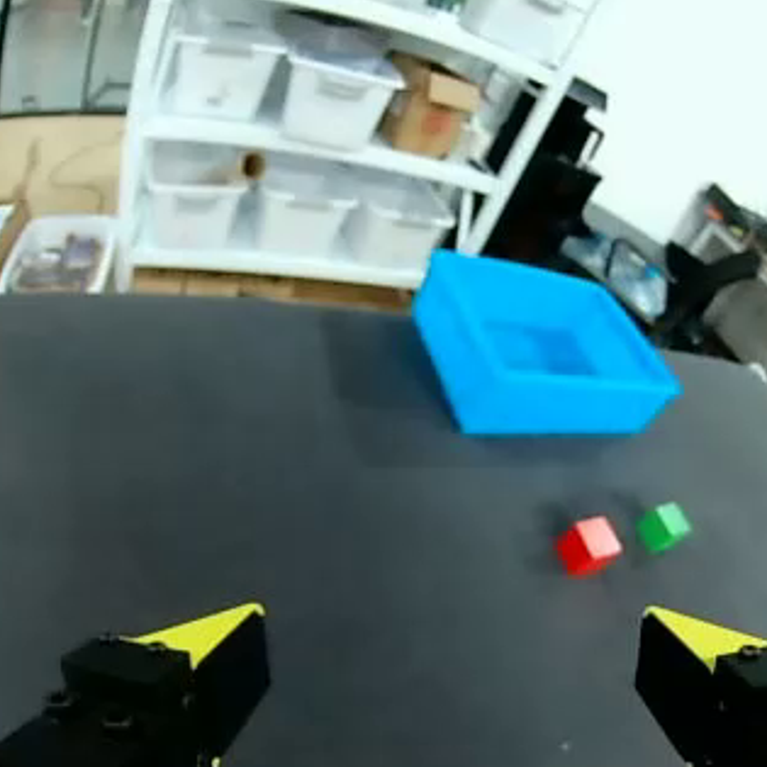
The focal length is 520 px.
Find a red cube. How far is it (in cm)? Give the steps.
Pixel: (590, 546)
Endpoints: (561, 559), (614, 533)
Size in pixels = √((614 - 561)² + (559 - 533)²) = 59 px
True size ≈ 4.3 cm
Depth = focal length × true size / size in pixels = 520 × 4.3 / 59 = 37.9 cm
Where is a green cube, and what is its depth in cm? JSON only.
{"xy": [665, 524], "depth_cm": 39.9}
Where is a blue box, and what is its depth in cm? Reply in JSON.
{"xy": [536, 351], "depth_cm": 54.1}
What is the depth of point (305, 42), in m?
1.11
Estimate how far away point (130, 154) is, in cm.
101.0
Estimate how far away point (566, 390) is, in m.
0.41
